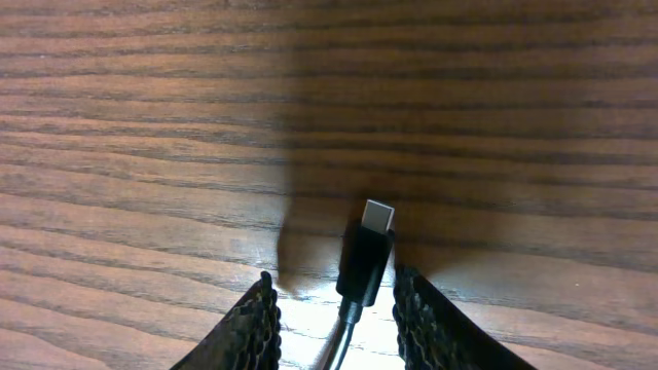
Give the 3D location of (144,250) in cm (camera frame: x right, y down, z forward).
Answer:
(-6.1, 2.2, 11.1)

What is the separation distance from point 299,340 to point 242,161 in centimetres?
6.3

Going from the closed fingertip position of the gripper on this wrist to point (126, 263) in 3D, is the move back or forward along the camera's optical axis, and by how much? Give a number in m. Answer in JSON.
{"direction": "forward", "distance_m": 0.019}

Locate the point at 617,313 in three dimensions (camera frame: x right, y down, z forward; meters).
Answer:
(0.080, 0.036, 0.091)

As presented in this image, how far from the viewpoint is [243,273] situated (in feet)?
0.35

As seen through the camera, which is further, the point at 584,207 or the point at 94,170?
the point at 94,170

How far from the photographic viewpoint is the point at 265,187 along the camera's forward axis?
0.320 ft

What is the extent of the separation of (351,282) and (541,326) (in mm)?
57

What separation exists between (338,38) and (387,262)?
6.3 cm

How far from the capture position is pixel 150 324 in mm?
120

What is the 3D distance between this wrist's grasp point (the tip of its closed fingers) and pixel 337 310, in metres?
0.01

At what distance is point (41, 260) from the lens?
0.12 metres

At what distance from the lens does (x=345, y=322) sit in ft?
0.34

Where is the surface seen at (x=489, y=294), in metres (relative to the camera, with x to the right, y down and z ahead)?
(0.047, 0.032, 0.095)

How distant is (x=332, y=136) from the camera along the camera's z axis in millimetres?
90

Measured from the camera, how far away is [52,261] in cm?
12.0

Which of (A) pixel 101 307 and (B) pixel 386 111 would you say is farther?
(A) pixel 101 307

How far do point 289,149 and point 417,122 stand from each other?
0.04 meters

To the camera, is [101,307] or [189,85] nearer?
[189,85]

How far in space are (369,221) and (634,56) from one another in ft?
0.23

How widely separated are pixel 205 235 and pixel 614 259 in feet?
0.38

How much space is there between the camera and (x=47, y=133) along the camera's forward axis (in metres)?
0.10

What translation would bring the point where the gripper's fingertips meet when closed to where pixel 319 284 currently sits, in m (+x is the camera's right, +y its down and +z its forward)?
(-0.002, -0.004, 0.009)

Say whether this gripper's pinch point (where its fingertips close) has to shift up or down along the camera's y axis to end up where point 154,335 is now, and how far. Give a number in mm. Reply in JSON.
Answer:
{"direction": "down", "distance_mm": 21}

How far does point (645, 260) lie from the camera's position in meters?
0.09
